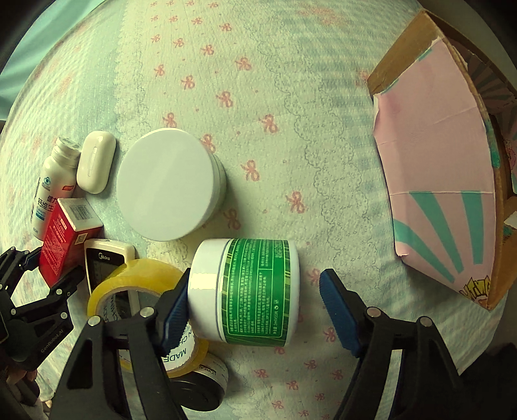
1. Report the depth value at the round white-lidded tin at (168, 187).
0.102 meters.
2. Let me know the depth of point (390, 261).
0.140 meters.
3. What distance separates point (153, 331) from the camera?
0.064 meters.
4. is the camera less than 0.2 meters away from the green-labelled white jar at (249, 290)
Yes.
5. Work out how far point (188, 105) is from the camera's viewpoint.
0.131 meters.
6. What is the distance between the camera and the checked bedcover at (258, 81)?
0.128 meters.
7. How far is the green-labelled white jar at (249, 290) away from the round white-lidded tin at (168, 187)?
0.070 meters.
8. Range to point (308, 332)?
0.148 meters.
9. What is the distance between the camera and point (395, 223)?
0.133 meters.
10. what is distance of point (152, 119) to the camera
0.134 meters.
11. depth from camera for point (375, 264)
0.140 meters.
